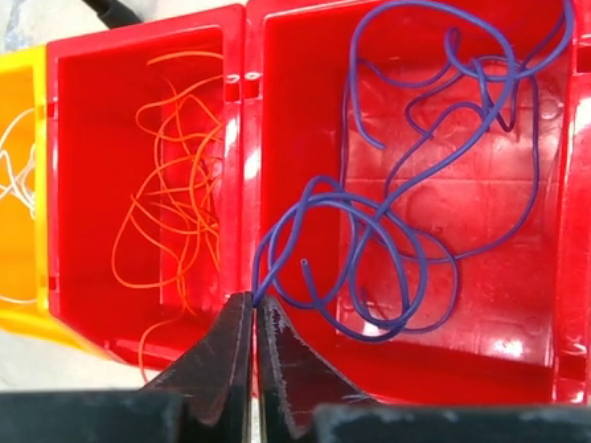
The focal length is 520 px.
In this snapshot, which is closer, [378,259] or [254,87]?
[254,87]

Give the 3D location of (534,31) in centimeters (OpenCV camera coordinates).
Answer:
(8.5, -6.8, 19.2)

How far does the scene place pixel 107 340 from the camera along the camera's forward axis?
0.288 metres

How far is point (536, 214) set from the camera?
22.6cm

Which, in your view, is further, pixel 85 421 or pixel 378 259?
pixel 378 259

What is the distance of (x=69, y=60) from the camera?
0.254 m

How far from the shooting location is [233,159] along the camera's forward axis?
20.8cm

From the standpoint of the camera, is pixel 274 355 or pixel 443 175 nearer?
pixel 274 355

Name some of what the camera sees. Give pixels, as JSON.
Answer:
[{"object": "orange cable", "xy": [173, 181]}, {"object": "purple cable", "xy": [395, 195]}]

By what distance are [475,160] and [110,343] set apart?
0.704 feet

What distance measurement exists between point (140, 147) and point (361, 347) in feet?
0.556

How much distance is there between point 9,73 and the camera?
11.06 inches

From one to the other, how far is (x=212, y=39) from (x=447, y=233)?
0.136 metres

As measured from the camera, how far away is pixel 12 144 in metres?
0.355

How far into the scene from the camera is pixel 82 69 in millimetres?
259

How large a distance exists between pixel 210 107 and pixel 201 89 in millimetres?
12

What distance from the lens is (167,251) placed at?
0.320m

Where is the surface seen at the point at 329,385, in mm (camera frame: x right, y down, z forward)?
(5, 26, 82)
